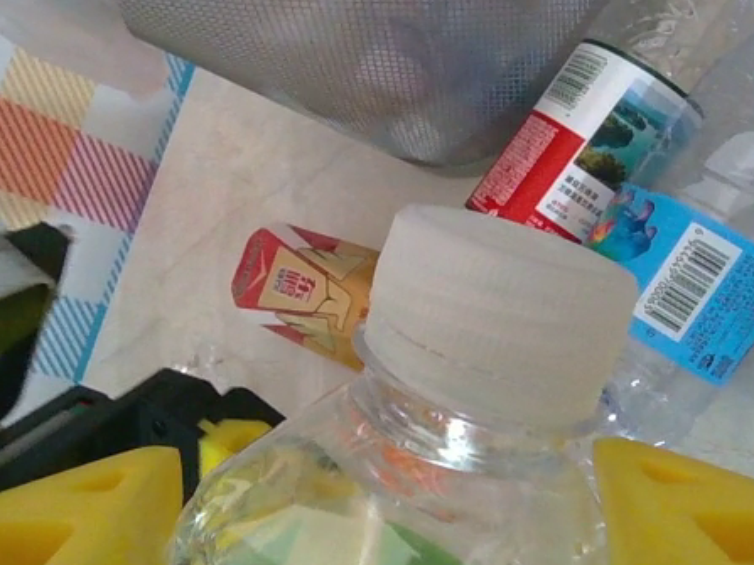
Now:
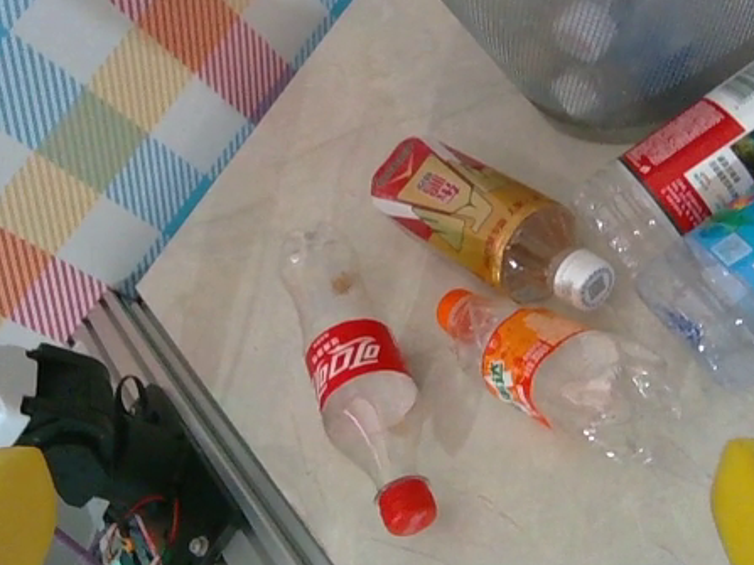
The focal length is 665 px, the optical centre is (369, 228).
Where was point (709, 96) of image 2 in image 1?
[537, 108]
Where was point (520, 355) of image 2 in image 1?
hidden
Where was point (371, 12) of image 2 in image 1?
[212, 85]
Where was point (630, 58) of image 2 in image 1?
[441, 89]
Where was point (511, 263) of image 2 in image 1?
hidden
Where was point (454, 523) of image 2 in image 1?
out of view
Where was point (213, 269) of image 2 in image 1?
hidden
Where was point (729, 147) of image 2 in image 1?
[573, 164]
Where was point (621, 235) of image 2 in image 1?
hidden
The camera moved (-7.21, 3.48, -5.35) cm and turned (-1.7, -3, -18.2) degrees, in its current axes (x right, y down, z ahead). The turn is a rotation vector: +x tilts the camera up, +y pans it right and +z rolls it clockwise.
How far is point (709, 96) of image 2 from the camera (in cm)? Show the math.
Same point in image 1: (537, 108)
Lens distortion: small
Corrected for the turn = (537, 108) rotated by (1.7, 3, 18.2) degrees = (608, 151)
Parallax in x = 608 - 709 = -101 px
Pixels from centre = 608 - 369 = 239 px
Depth = (focal length × move right - pixels from centre × move ahead) / parallax = (665 × (-7.21) - 239 × (-5.35)) / (-101) = (-4794.65 - (-1278.65)) / (-101) = -3516 / (-101) = 34.8 cm
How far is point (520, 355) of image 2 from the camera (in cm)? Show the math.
Same point in image 1: hidden, so can't triangulate
Depth by eye ≈ 33.5 cm
